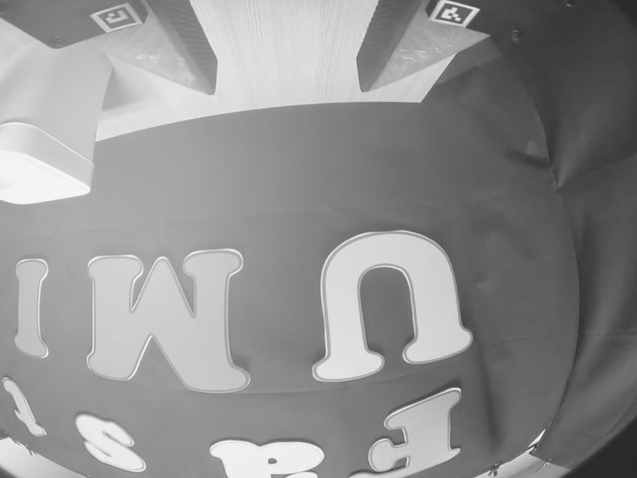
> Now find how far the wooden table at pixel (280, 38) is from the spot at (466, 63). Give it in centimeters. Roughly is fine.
54 cm.
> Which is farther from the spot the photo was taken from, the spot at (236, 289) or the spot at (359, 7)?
The spot at (236, 289).
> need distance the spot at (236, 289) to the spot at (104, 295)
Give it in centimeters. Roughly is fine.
31 cm.
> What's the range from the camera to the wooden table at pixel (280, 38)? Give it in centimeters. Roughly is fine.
37 cm.
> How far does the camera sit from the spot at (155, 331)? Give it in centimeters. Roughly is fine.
49 cm.
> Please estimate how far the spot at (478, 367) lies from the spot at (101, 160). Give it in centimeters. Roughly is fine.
109 cm.
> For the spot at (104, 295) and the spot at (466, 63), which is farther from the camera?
The spot at (466, 63).
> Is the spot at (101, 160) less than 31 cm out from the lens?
No.
